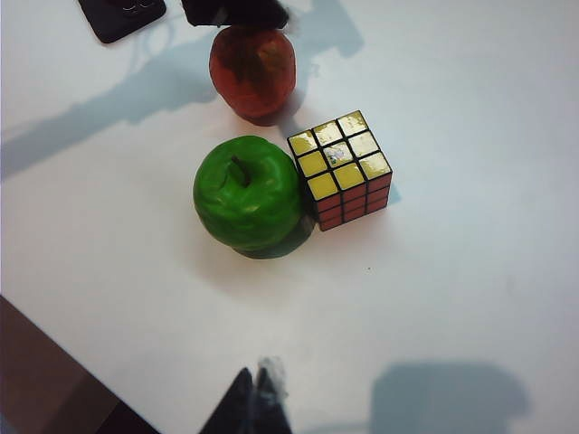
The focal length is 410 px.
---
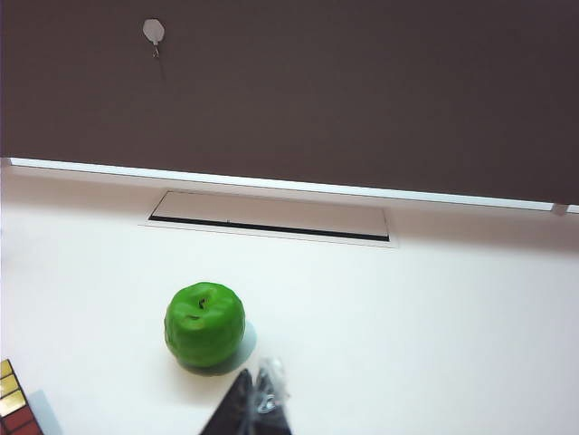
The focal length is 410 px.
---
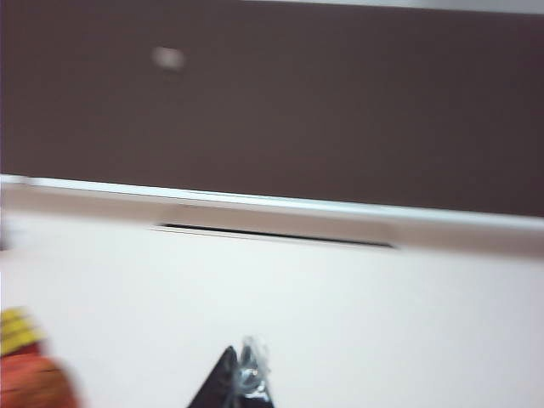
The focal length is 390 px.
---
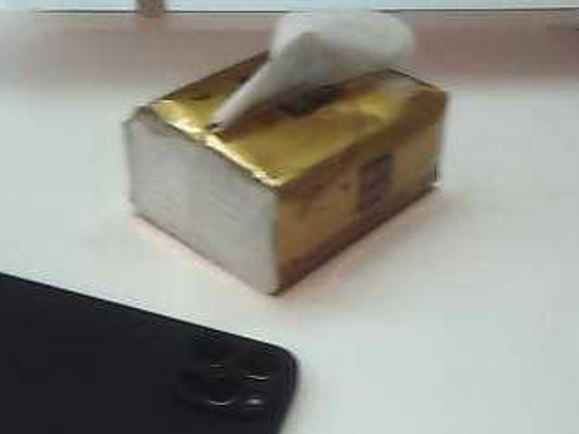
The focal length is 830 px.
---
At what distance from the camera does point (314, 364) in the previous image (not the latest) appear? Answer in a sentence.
It's about 35.5cm away.

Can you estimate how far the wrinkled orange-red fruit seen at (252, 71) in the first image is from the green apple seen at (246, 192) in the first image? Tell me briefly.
Around 10.5cm.

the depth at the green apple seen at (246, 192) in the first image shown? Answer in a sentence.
It's about 27.6cm away.

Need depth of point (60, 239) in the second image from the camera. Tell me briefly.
Roughly 58.1cm.

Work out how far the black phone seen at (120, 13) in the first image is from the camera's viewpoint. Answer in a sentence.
The depth is 43.6cm.

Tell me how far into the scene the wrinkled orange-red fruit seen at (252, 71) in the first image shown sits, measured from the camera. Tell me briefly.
About 31.9cm.

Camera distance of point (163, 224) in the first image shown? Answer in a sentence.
It's 34.7cm away.

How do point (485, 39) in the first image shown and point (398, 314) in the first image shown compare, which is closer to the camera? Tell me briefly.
Closer: point (398, 314) in the first image shown

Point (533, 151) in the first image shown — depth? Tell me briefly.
About 33.0cm from the camera.

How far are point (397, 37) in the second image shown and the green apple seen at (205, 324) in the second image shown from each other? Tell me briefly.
Roughly 46.9cm.

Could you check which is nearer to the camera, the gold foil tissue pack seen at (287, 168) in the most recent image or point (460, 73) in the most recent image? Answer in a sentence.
That would be the gold foil tissue pack seen at (287, 168) in the most recent image.

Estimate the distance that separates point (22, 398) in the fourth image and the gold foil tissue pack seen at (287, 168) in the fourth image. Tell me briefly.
14.1cm or so.

